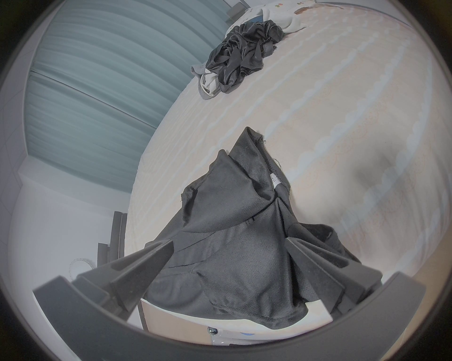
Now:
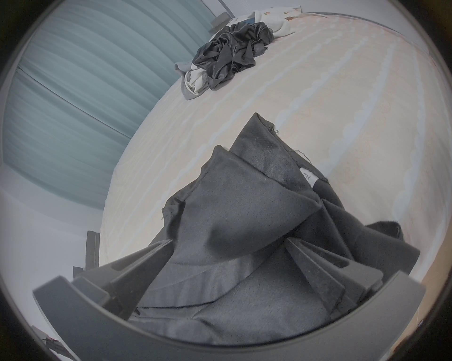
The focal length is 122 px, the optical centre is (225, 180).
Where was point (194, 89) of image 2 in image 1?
[209, 91]
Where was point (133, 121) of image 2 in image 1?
[157, 112]
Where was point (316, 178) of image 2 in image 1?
[279, 182]
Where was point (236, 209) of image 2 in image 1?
[227, 197]
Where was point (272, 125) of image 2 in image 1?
[261, 135]
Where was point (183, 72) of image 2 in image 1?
[199, 75]
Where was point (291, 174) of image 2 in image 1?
[263, 177]
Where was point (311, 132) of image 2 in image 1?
[289, 143]
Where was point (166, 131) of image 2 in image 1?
[187, 128]
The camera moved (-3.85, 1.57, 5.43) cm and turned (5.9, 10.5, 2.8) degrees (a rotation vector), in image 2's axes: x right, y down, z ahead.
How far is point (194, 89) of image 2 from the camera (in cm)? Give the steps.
In image 1: (209, 91)
Lens distortion: too large to triangulate
Depth by eye ~ 30.2 cm
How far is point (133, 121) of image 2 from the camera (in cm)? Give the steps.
In image 1: (157, 112)
Lens distortion: too large to triangulate
Depth by eye ~ 112.6 cm
